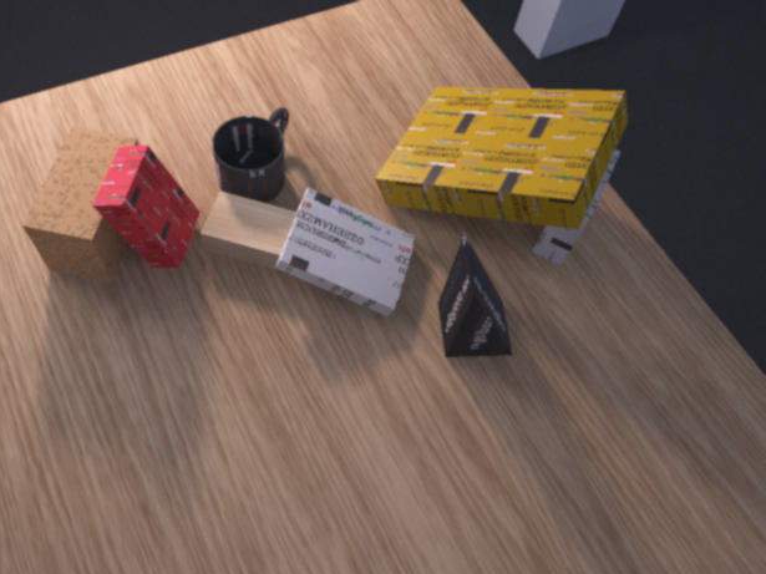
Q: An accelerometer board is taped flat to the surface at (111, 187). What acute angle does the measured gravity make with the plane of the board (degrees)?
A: 68
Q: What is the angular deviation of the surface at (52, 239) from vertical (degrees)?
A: 0
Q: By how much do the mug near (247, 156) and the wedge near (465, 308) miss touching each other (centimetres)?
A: 20.5
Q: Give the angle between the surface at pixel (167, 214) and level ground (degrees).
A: 68
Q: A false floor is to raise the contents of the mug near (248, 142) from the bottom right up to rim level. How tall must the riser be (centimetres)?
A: 5.2
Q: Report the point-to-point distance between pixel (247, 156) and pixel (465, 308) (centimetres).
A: 31.4
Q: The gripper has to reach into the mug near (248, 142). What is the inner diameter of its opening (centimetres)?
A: 6.9
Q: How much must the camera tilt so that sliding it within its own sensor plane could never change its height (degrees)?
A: 30
